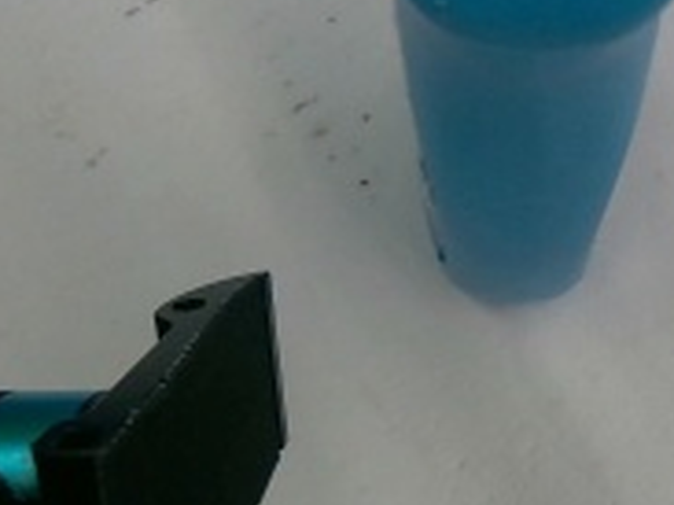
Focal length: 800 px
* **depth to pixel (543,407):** 0.213 metres
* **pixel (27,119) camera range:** 0.269 metres
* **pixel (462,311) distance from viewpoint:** 0.225 metres
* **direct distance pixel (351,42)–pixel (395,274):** 0.078 metres
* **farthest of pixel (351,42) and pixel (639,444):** Pixel (351,42)
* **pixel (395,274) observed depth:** 0.232 metres
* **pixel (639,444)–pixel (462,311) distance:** 0.061 metres
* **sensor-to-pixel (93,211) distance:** 0.256 metres
